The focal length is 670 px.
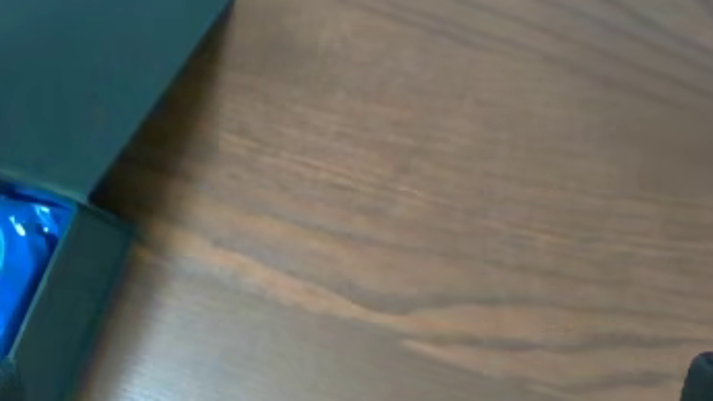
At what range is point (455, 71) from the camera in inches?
16.67

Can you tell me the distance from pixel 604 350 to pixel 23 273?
1.030ft

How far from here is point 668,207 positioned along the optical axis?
405mm

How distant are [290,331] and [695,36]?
0.316 m

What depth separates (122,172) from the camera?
410 millimetres

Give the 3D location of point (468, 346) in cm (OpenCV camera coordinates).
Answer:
(6.4, 8.3, 39.0)

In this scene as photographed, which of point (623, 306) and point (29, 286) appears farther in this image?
point (623, 306)

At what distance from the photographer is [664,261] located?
0.399 metres

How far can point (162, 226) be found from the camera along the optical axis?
1.326 feet

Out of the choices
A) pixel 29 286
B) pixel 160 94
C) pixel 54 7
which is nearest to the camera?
pixel 29 286

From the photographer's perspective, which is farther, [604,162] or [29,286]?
[604,162]

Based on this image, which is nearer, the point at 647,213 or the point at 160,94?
the point at 160,94

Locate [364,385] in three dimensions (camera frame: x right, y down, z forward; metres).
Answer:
(0.005, 0.104, 0.386)

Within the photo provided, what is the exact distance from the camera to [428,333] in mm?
392

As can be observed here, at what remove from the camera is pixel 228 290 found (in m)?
0.397

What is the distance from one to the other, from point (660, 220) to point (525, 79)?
0.383 feet

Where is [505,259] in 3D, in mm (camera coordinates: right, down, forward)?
(88, 34, 400)

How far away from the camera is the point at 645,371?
0.387 m

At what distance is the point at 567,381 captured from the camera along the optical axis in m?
0.386

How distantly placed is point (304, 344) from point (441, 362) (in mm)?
79

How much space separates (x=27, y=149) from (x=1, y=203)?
3.0 centimetres

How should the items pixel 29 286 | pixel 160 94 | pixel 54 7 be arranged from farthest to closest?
pixel 54 7
pixel 160 94
pixel 29 286

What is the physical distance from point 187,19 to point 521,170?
0.227m
